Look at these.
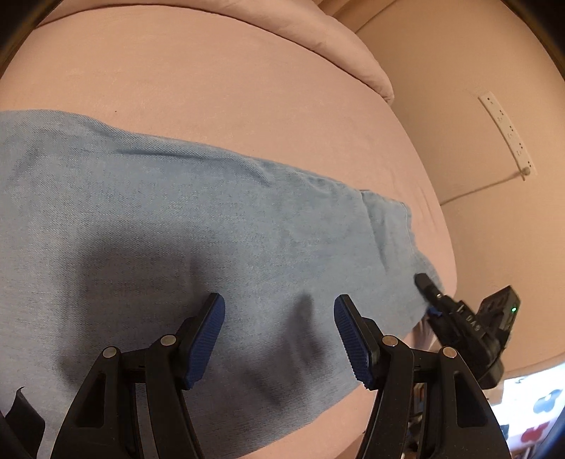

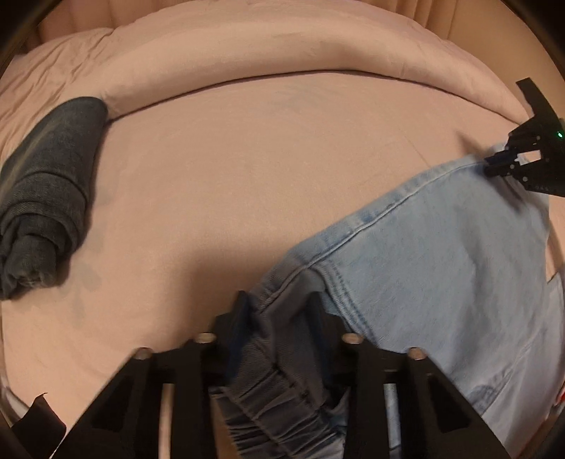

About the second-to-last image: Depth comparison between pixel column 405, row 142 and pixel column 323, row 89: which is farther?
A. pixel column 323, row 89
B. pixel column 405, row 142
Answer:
B.
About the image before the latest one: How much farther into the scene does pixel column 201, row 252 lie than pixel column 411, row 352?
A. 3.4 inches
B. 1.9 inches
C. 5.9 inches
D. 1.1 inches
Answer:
B.
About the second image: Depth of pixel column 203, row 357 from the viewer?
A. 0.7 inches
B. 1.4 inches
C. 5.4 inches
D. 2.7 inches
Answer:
D.
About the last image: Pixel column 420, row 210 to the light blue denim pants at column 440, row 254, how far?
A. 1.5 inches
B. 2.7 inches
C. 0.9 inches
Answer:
A.
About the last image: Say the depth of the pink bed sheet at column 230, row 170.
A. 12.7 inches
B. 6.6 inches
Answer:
B.
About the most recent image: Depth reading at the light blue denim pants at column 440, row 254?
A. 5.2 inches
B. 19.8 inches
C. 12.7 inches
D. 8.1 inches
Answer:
A.
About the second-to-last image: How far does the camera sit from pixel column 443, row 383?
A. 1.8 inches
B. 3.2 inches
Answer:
A.
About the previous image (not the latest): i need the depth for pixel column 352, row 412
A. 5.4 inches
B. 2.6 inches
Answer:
A.
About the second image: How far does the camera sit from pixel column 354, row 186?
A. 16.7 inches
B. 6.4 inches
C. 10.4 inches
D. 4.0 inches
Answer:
B.
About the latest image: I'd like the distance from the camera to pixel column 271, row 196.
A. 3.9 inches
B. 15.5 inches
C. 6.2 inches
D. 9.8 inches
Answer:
C.
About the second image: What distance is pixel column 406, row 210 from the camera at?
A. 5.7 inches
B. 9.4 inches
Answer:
A.
